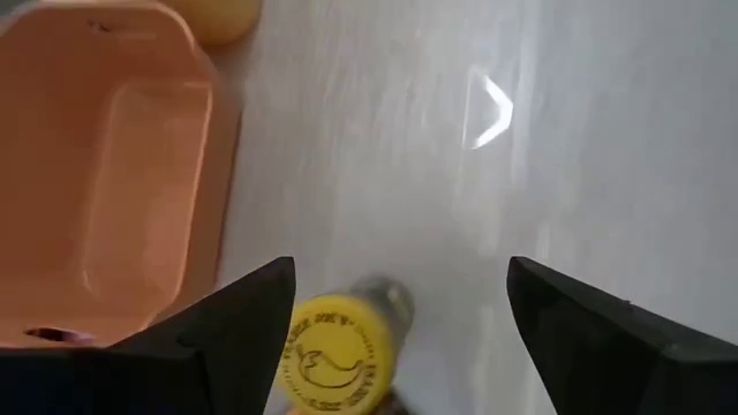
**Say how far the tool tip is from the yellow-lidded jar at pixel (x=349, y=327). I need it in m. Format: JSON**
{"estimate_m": 0.048}

